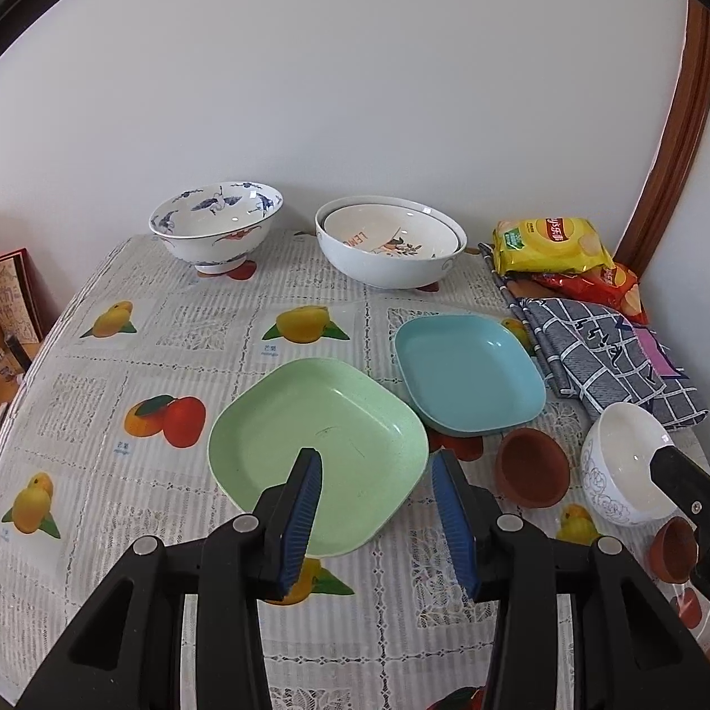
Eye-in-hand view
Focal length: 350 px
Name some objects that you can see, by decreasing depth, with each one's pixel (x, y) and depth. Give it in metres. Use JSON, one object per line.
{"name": "large white bowl", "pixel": [386, 229], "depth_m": 0.485}
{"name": "large white bowl", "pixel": [212, 228], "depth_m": 0.437}
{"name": "red chip bag", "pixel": [616, 287], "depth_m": 0.429}
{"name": "yellow chip bag", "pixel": [568, 245], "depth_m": 0.418}
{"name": "large white bowl", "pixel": [379, 271], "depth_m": 0.370}
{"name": "blue plate", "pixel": [463, 375], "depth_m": 0.340}
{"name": "checkered cloth", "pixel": [590, 353], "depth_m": 0.318}
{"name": "large white bowl", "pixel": [618, 451], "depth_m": 0.280}
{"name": "green plate", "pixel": [373, 448], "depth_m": 0.268}
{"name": "small brown bowl", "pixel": [532, 470], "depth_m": 0.261}

